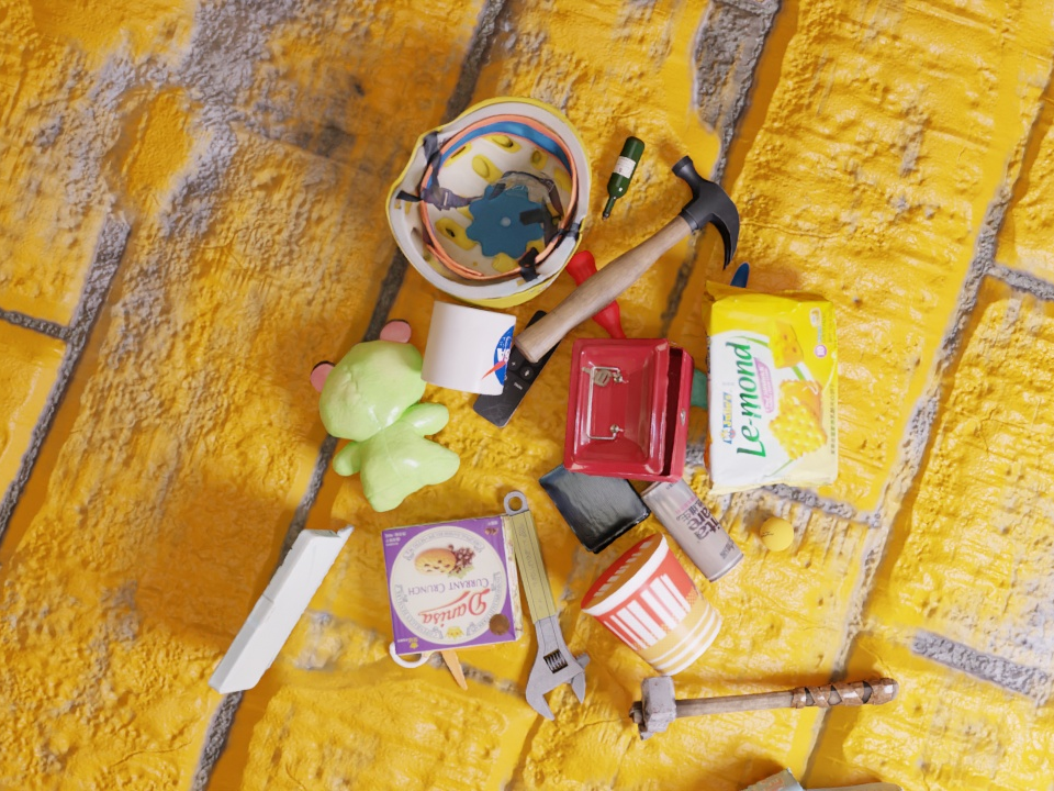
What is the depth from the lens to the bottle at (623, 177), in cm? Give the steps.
Edge pixels: (637, 137), (603, 219)
Physical span across the view ~ 10.6 cm
Apparent span = sqrt((637 - 603)**2 + (219 - 137)**2) = 89 px
Focal length ~ 1010 px
Depth = focal length * physical span / apparent span = 1010 * 10.6 / 89 = 120.3 cm
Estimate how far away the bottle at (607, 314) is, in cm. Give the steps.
Edge pixels: (575, 253), (619, 338)
Physical span across the view ~ 11.4 cm
Apparent span = sqrt((619 - 575)**2 + (338 - 253)**2) = 96 px
Depth = focal length * physical span / apparent span = 1010 * 11.4 / 96 = 119.9 cm
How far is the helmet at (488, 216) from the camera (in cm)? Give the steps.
Edge pixels: (489, 99), (489, 308)
Physical span across the view ~ 23.9 cm
Apparent span = 308 - 99 = 209 px
Depth = focal length * physical span / apparent span = 1010 * 23.9 / 209 = 115.5 cm
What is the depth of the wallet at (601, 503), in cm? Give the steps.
Edge pixels: (559, 464), (613, 541)
Physical span across the view ~ 11.1 cm
Apparent span = sqrt((613 - 559)**2 + (541 - 464)**2) = 94 px
Depth = focal length * physical span / apparent span = 1010 * 11.1 / 94 = 119.3 cm
